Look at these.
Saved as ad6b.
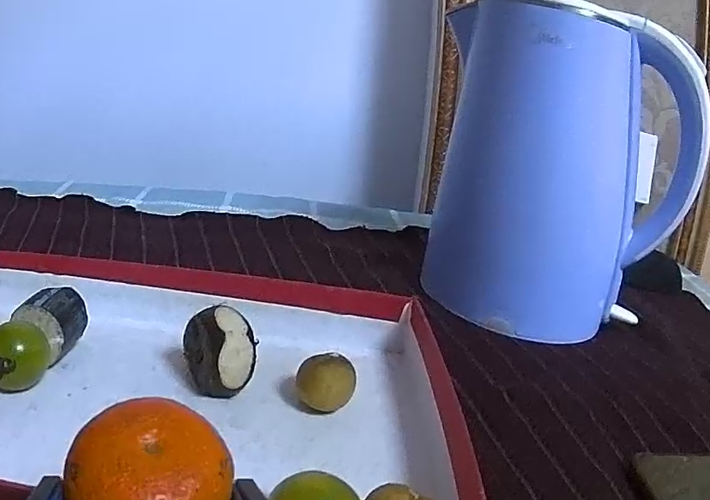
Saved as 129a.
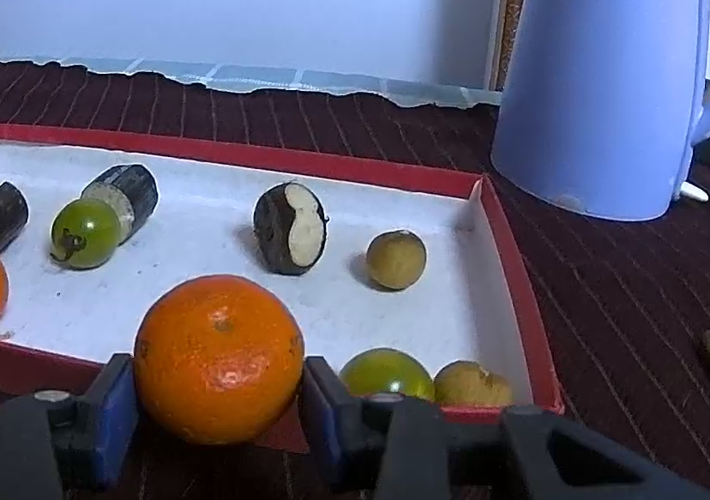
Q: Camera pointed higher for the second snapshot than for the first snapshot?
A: no
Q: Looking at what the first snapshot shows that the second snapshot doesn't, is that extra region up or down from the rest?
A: up
